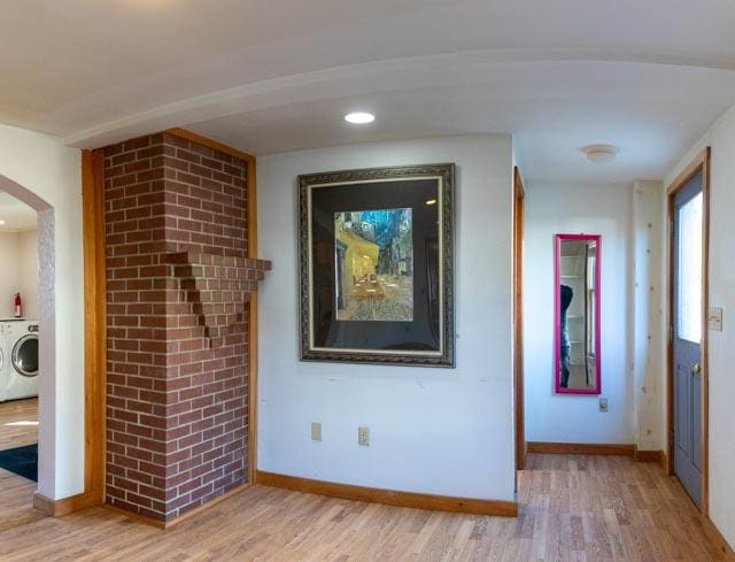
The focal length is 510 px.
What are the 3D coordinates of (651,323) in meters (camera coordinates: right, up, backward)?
(2.12, -0.32, -3.84)

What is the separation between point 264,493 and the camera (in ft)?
10.3

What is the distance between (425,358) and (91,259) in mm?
2008

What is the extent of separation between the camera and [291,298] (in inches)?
127

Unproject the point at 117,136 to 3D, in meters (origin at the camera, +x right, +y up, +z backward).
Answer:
(-1.33, 0.77, -2.75)

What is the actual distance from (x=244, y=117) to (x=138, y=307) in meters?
1.19

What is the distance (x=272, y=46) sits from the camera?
183cm

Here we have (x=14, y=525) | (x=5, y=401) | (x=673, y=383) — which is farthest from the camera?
(x=5, y=401)

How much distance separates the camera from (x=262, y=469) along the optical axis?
3.30 m

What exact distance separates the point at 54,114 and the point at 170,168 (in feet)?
1.90

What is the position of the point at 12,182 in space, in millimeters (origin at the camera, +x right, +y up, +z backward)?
(-1875, 521, -2715)

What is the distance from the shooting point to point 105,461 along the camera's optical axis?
2.98 m

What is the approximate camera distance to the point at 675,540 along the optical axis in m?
2.54

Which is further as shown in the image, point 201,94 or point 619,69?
point 201,94

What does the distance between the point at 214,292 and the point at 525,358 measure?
244 cm

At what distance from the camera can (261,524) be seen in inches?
108

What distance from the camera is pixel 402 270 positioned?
296cm

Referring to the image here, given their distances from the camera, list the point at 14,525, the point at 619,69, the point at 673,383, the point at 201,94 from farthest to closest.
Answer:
1. the point at 673,383
2. the point at 14,525
3. the point at 201,94
4. the point at 619,69

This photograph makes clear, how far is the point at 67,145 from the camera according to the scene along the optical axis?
9.49 feet

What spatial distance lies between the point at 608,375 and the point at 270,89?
3.26 m

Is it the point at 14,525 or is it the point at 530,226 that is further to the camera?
the point at 530,226

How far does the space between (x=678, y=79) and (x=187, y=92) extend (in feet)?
6.62

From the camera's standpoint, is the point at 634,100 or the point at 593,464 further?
the point at 593,464
